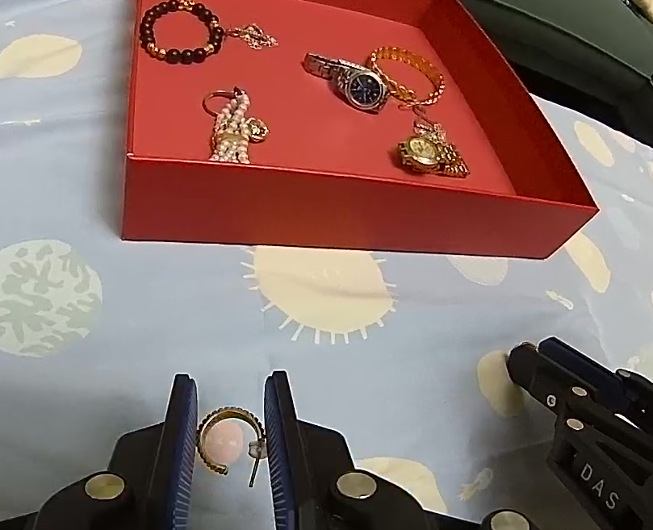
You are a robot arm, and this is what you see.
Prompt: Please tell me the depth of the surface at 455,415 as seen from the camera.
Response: About 0.204 meters.

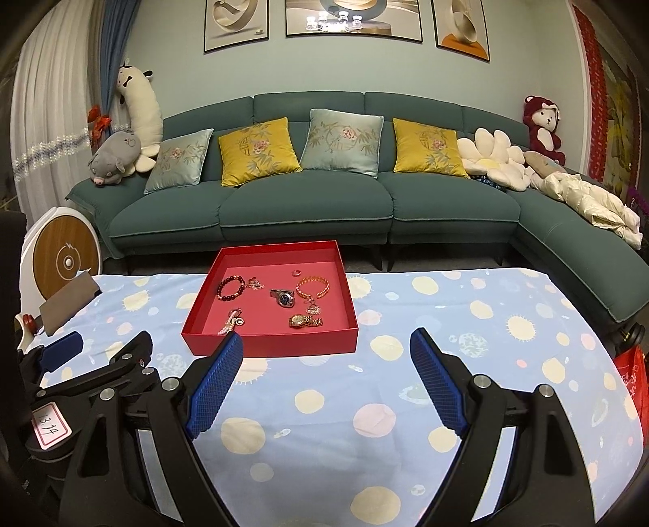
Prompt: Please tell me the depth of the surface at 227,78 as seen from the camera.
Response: About 1.286 meters.

